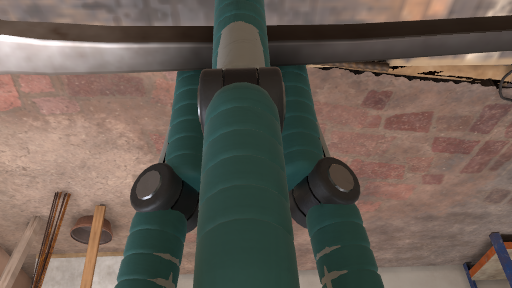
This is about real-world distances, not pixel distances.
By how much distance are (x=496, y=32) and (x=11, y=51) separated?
0.453ft

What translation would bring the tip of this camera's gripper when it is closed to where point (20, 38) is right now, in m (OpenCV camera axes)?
(-0.059, -0.006, -0.012)

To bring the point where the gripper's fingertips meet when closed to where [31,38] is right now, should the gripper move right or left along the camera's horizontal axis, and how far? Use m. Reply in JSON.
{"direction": "left", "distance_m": 0.057}

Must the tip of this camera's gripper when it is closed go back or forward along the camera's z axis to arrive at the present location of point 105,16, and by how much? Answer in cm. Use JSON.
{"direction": "forward", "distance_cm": 5.2}

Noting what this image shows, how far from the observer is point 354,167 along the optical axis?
1.796 m

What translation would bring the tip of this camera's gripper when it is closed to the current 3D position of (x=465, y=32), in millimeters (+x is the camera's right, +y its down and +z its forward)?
(65, -10, -3)

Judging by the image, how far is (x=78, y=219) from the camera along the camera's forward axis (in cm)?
199.7

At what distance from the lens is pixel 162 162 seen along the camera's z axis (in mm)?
116

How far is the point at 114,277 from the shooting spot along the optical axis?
221.4 centimetres

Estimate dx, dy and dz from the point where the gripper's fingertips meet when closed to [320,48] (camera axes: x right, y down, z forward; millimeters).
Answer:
(23, -5, -2)

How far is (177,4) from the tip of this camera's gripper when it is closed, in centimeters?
6.7

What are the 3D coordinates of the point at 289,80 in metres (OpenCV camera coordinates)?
(0.010, -0.019, 0.129)

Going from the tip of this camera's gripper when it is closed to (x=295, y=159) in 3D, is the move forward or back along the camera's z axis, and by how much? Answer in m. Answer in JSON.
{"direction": "back", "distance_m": 0.020}

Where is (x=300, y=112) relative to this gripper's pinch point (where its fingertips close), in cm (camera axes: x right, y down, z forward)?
(1.6, 1.4, -1.0)

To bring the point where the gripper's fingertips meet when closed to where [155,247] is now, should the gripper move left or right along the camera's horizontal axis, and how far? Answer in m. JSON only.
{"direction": "left", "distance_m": 0.019}

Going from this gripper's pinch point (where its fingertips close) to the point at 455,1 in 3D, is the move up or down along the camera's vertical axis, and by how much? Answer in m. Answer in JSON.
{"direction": "up", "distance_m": 0.037}

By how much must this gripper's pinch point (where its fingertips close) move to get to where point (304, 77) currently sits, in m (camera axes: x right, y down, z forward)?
(0.019, 0.003, 0.002)

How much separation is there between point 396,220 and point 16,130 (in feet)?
5.573

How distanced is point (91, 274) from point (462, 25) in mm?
1947

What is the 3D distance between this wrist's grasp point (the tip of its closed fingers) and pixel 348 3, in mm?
77
